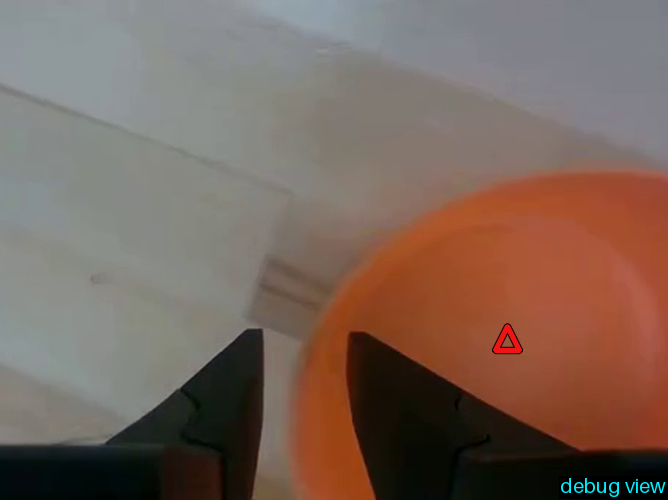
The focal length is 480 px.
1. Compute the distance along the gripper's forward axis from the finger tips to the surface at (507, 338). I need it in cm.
3.4 centimetres.
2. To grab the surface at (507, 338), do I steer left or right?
Right.
